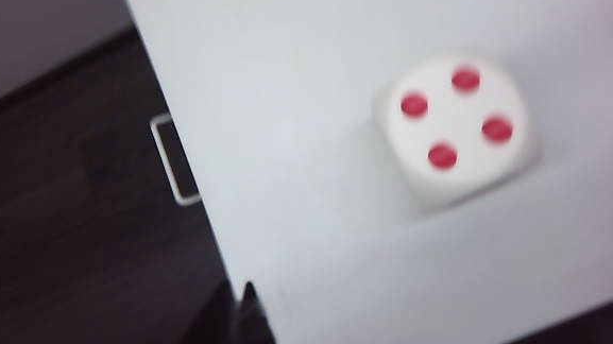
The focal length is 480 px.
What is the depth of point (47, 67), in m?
1.259
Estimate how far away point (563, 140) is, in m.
0.334
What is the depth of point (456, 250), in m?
0.339
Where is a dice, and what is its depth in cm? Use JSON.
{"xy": [457, 126], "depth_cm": 27.0}
